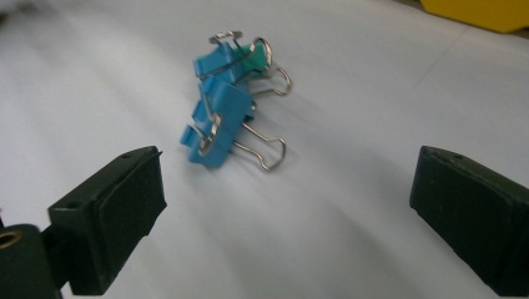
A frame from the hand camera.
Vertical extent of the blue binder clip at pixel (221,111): 28 millimeters
